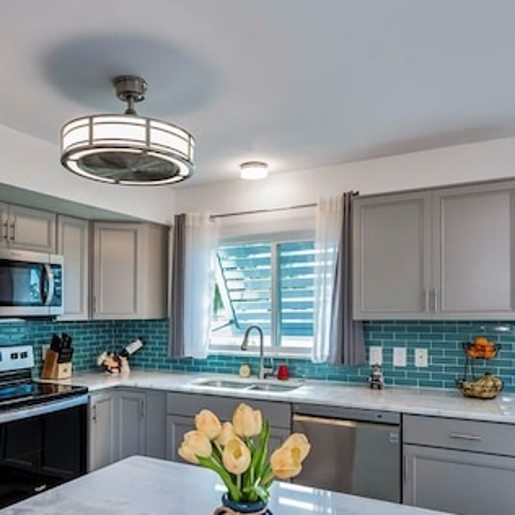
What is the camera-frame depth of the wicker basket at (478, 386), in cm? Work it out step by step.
Edges: (458, 386), (502, 386)
Physical span across the view ≈ 25.0 cm
Span in the image = 502 - 458 = 44 px
Focal length ≈ 500 px
Distance from the camera = focal length × physical span / span in the image = 500 × 25.0 / 44 = 284.1 cm
